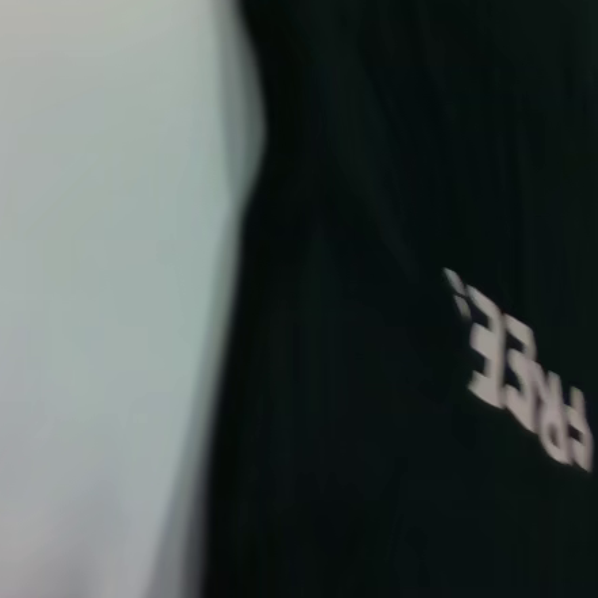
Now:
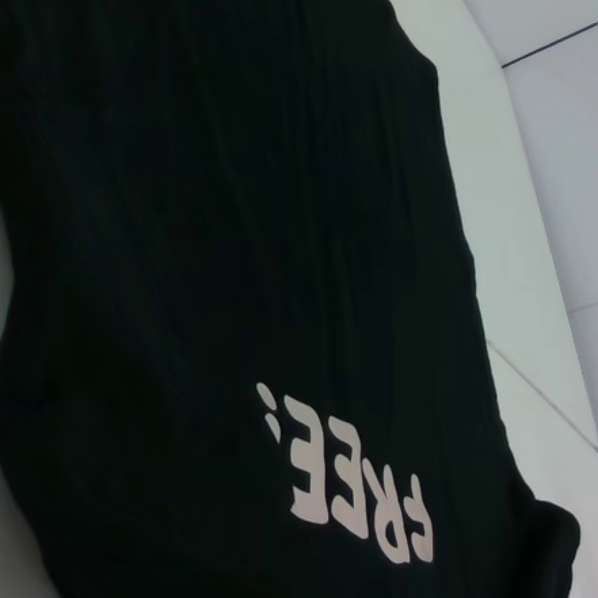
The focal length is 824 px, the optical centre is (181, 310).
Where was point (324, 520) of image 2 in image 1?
[497, 403]
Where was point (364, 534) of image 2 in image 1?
[529, 426]
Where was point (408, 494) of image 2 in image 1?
[569, 403]
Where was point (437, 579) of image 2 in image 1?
[590, 485]
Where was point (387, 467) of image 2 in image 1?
[553, 374]
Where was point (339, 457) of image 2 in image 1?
[513, 351]
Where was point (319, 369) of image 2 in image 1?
[501, 270]
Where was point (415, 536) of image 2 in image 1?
[575, 442]
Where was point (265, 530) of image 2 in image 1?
[447, 396]
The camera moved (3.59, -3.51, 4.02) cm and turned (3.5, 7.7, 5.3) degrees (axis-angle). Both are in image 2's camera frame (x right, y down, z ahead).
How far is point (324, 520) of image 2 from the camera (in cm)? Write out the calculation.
Same point in image 1: (497, 403)
Lens distortion: small
Without the rotation = (497, 403) rotated by (-3.5, -7.7, -5.3) degrees = (387, 426)
Parallax in y = 426 - 520 = -94 px
Pixels from centre = 426 - 310 = 116 px
Depth = (focal length * move down - pixels from centre * move ahead) / parallax = (824 * (-3.51) - 116 * 4.02) / (-94) = (-2892.24 - 466.32) / (-94) = -3358.56 / (-94) = 35.7 cm
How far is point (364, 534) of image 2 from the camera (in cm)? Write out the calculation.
Same point in image 1: (529, 426)
Lens distortion: small
Without the rotation = (529, 426) rotated by (-3.5, -7.7, -5.3) degrees = (418, 445)
Parallax in y = 445 - 534 = -89 px
Pixels from centre = 445 - 310 = 135 px
Depth = (focal length * move down - pixels from centre * move ahead) / parallax = (824 * (-3.51) - 135 * 4.02) / (-89) = (-2892.24 - 542.7) / (-89) = -3434.94 / (-89) = 38.6 cm
